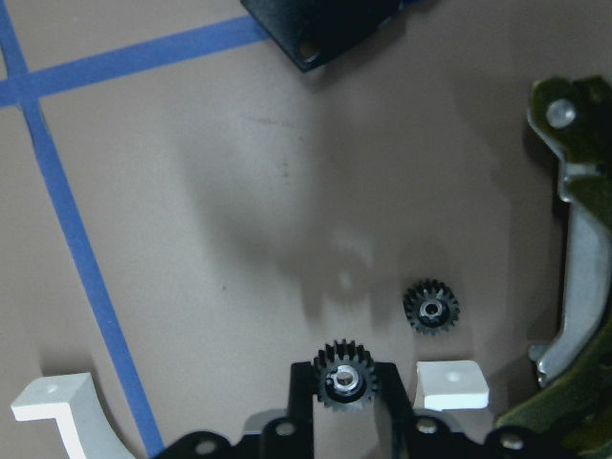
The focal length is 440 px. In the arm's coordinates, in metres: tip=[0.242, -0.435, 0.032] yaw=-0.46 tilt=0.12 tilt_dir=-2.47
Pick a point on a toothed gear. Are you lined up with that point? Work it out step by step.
Toothed gear: pixel (342, 365)
Going straight down, the gripper lands at: (342, 390)
Error right in the picture ≈ 0.000 m
Error up in the picture ≈ 0.013 m
Picture right, in the arm's axes = (cos(yaw), sin(yaw)) = (cos(-0.46), sin(-0.46)) = (0.896, -0.444)
Picture up, in the arm's axes = (-sin(yaw), cos(yaw)) = (0.444, 0.896)
Move = error right × picture right + error up × picture up = 0.000 × (0.896, -0.444) + 0.013 × (0.444, 0.896) = (0.006, 0.012) m
Goal = tip + move = (0.242, -0.435) + (0.006, 0.012) = (0.248, -0.423) m
Distance to move = √(0.006² + 0.012²) = 0.013 m
Lined up (within 0.02 m)? 0.013 < 0.02, so yes
